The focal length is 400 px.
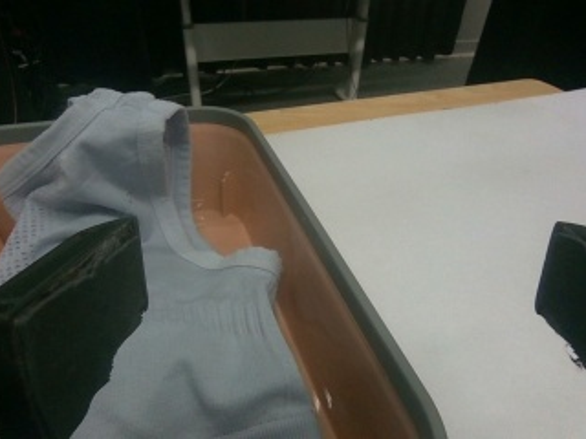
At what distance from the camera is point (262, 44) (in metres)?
1.716

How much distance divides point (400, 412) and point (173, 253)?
16.3 centimetres

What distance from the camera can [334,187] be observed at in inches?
14.41

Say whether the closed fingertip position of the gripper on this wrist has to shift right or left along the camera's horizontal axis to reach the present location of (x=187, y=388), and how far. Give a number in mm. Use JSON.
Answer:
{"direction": "left", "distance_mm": 55}

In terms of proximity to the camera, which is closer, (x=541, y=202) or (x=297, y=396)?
(x=297, y=396)

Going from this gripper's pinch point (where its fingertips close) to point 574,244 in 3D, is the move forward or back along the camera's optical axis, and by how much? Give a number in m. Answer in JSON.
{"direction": "back", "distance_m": 0.039}

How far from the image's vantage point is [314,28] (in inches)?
68.99

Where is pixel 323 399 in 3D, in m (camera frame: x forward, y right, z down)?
(0.206, 0.016, 0.094)

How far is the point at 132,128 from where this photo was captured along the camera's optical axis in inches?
8.48

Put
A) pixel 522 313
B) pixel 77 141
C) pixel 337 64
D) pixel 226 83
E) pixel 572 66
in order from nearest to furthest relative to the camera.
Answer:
pixel 77 141, pixel 522 313, pixel 572 66, pixel 226 83, pixel 337 64

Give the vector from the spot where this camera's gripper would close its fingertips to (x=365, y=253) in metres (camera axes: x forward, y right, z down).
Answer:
(0.189, 0.042, 0.018)

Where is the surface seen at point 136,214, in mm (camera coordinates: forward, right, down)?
(252, -98, -3)

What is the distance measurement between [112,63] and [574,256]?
182.6cm

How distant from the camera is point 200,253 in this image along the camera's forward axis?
0.797 feet

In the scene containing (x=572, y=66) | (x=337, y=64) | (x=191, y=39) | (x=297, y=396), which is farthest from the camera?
(x=337, y=64)

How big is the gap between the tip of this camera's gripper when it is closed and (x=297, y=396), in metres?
0.083

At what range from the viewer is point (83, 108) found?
0.715 feet

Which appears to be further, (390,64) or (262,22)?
(390,64)

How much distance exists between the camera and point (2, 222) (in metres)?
0.268

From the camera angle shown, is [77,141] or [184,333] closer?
[184,333]

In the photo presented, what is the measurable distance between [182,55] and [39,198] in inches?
70.11

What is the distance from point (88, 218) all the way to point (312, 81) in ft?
6.834

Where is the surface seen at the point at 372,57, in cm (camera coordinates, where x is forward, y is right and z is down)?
(238.6, 48.3, -98.0)

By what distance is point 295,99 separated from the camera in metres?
1.992

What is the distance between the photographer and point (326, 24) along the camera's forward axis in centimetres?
176.1

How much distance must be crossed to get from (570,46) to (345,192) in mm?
1241

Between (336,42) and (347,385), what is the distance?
6.203 feet
